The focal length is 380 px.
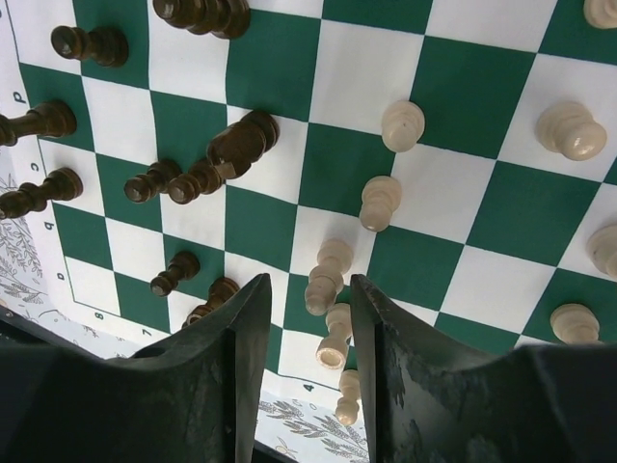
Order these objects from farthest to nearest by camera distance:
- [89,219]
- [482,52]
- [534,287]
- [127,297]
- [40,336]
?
[40,336] → [127,297] → [89,219] → [534,287] → [482,52]

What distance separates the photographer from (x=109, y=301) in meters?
0.242

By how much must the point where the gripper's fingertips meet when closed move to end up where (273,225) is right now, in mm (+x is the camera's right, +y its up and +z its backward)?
(-17, 24, -32)

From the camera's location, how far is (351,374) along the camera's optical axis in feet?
0.677

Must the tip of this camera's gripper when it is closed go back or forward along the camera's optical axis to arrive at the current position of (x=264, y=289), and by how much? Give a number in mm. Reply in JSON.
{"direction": "back", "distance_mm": 18}

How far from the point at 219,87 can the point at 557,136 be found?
0.127 meters

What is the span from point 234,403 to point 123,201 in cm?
15.5

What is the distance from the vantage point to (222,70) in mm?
155

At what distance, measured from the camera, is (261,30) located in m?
0.144

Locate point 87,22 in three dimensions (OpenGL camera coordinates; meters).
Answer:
(-0.098, 0.093, -0.162)

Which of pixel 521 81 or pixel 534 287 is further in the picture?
pixel 534 287

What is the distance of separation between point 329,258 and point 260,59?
0.087m

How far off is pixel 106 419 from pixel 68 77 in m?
0.190

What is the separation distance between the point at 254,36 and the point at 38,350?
5.59 inches

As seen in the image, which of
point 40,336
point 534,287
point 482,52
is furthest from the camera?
point 40,336

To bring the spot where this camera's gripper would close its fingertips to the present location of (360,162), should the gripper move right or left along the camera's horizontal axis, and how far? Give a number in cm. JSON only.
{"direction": "right", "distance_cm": 2.1}

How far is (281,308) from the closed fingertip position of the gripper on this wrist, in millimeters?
59

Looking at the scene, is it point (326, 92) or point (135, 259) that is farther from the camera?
point (135, 259)

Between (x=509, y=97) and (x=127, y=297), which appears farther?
(x=127, y=297)

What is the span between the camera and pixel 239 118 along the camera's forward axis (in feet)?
0.530

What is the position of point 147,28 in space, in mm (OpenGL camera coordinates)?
(-69, 86, -156)

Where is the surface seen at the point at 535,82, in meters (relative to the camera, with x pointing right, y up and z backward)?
(0.076, 0.052, -0.127)

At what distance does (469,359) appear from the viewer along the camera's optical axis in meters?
0.067

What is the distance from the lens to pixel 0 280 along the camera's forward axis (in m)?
0.269

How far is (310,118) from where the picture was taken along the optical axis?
15.3cm

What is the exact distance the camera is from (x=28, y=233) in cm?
23.8

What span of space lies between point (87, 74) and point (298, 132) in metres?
0.105
